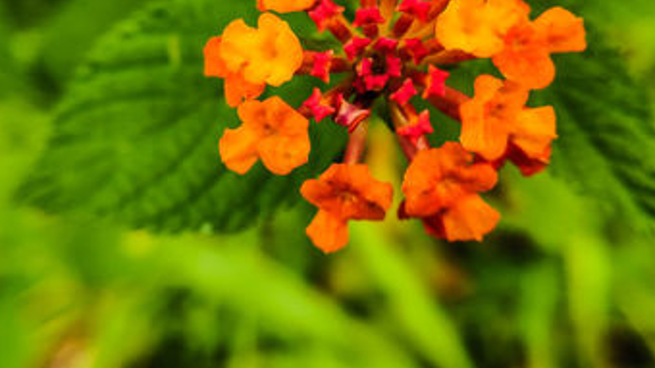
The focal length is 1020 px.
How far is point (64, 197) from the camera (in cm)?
9.3
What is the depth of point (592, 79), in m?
0.090
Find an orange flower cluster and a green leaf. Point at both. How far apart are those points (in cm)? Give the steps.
Orange flower cluster: at (393, 64), depth: about 8.3 cm
Green leaf: at (158, 126), depth: about 9.4 cm
Gap across the image: about 2.1 cm
Depth gap = 9.4 - 8.3 = 1.1 cm
Total distance = sqrt(gap across the image^2 + depth gap^2) = sqrt(2.1^2 + 1.1^2) = 2.4 cm
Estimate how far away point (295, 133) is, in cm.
7.9
